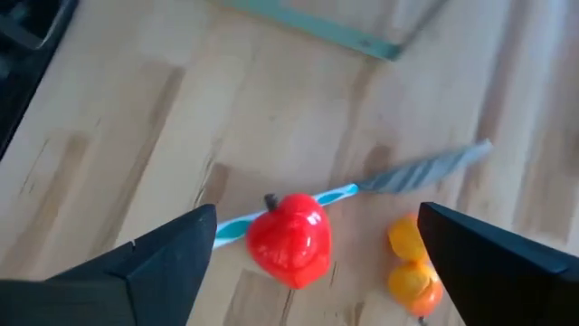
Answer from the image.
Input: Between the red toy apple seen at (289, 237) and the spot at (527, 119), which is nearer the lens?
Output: The red toy apple seen at (289, 237)
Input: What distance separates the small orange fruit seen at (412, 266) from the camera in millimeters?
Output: 186mm
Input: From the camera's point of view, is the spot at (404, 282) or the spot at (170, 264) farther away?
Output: The spot at (404, 282)
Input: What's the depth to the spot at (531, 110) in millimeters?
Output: 227mm
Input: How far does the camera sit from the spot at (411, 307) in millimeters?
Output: 180mm
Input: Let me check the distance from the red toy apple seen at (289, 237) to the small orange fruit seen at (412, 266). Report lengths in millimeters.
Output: 81mm
